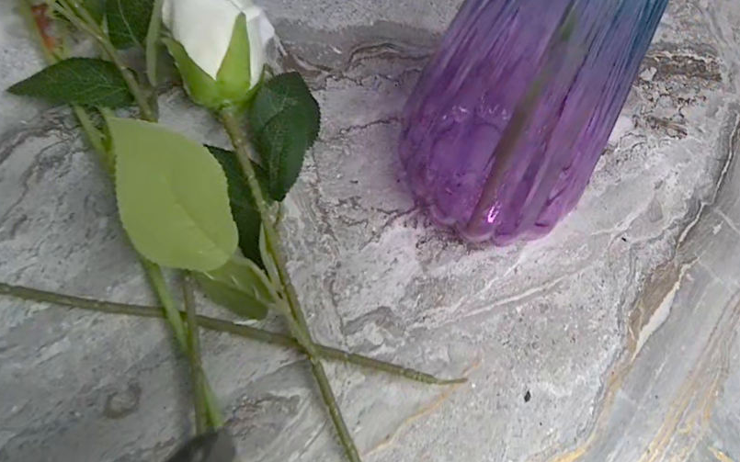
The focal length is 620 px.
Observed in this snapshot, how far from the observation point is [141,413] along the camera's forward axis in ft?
0.96

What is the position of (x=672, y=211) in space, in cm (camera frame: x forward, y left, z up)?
(35.7, -18.9, 1.1)

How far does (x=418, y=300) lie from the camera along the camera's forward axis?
1.058ft

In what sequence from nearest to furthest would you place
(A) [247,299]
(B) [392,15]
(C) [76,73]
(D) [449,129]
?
(D) [449,129], (A) [247,299], (C) [76,73], (B) [392,15]

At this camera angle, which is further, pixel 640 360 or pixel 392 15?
pixel 392 15

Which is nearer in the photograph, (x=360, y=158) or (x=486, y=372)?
(x=486, y=372)

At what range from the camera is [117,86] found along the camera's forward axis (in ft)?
1.10

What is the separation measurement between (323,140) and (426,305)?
0.10 metres

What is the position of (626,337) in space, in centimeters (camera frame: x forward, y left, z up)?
(32.4, -14.0, -5.4)

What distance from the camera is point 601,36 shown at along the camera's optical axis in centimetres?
20.7

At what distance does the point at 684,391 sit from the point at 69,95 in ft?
1.12

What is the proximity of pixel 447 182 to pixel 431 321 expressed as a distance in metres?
0.07

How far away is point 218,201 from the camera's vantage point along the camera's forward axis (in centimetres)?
28.6

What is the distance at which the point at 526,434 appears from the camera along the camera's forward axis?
302mm

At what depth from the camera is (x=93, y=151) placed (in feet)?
1.10

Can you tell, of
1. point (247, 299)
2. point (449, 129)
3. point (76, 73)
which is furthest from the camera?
point (76, 73)

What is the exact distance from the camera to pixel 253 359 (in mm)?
306

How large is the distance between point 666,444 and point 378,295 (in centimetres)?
16.3

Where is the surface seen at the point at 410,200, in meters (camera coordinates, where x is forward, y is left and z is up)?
(0.344, -0.025, 0.017)

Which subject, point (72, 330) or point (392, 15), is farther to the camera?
point (392, 15)

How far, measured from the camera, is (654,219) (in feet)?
1.16

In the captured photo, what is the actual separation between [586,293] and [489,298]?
0.06 meters

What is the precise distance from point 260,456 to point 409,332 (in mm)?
80
